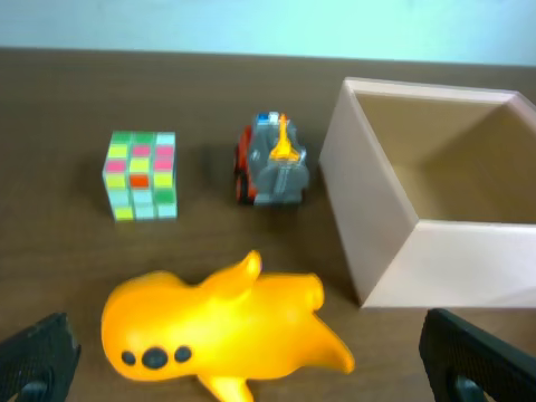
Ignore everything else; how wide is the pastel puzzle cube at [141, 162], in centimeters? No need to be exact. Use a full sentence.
The pastel puzzle cube at [141, 162] is roughly 5cm across.

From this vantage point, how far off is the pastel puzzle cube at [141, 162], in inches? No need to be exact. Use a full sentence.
The depth of the pastel puzzle cube at [141, 162] is 11in.

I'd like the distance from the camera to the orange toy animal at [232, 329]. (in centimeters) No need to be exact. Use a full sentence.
Seen from the camera, the orange toy animal at [232, 329] lies at a depth of 20cm.

